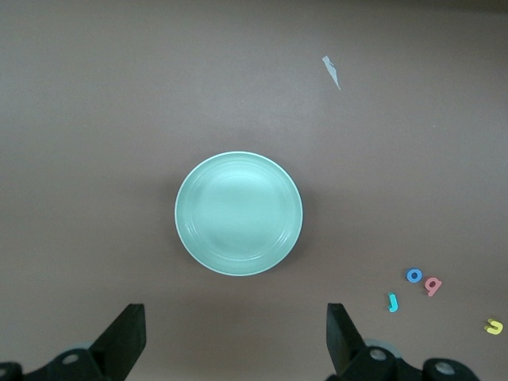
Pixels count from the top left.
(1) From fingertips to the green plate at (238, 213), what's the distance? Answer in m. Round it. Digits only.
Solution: 0.34
